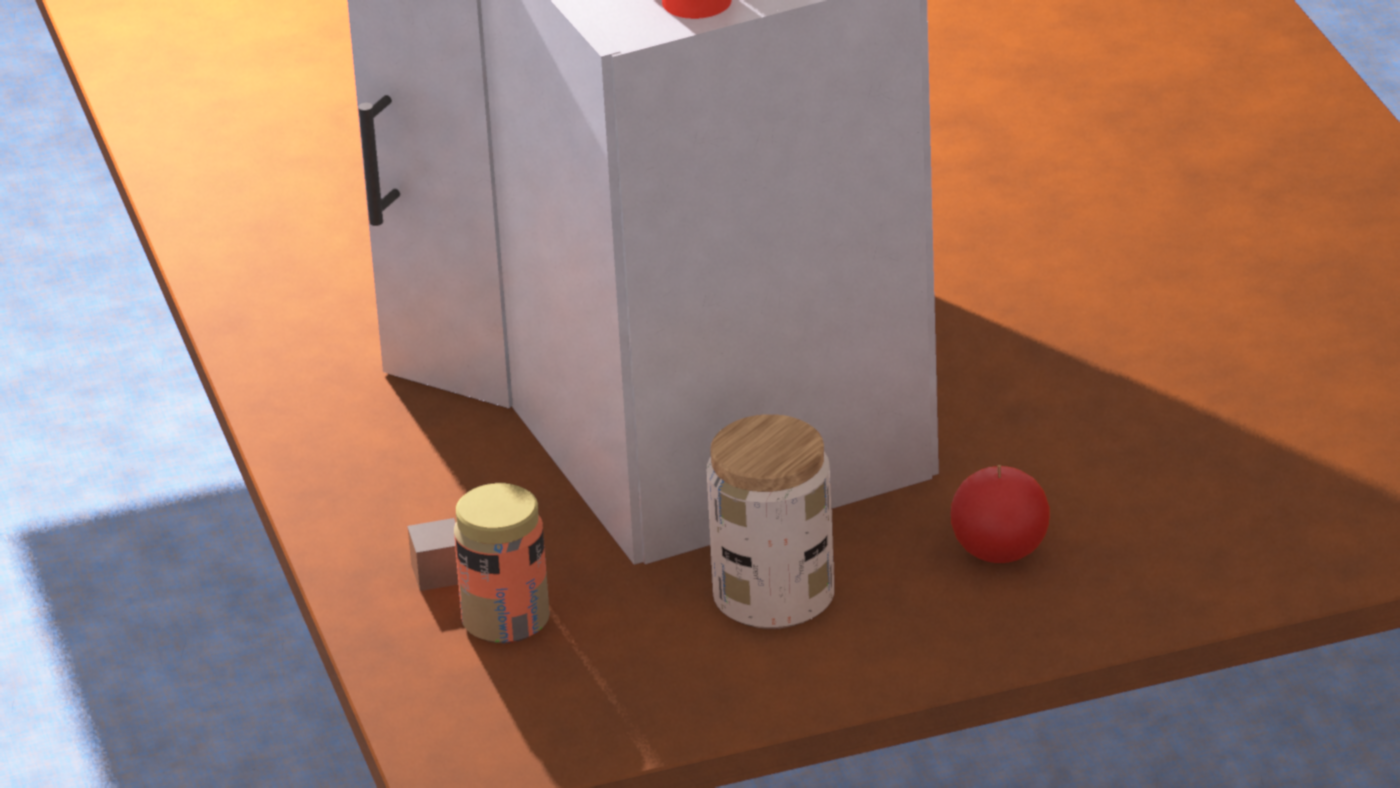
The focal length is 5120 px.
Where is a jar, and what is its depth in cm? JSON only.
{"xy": [770, 521], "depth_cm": 371.3}
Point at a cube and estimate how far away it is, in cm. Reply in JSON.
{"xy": [433, 554], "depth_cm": 381.9}
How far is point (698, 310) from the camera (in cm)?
375.0
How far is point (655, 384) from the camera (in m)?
3.768
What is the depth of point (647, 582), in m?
3.830
